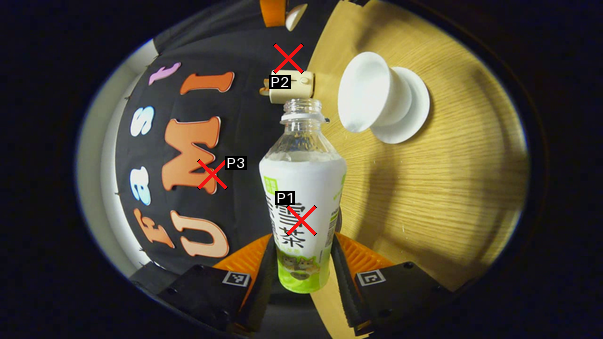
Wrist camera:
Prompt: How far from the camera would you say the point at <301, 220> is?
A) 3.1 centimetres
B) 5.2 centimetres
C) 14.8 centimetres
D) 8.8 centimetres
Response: D)

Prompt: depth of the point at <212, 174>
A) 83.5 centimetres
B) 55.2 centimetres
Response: B)

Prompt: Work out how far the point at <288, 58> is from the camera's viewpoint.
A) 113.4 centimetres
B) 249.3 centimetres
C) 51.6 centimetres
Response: C)

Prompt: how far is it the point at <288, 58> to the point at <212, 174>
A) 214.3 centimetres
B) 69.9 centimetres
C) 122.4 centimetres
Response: B)

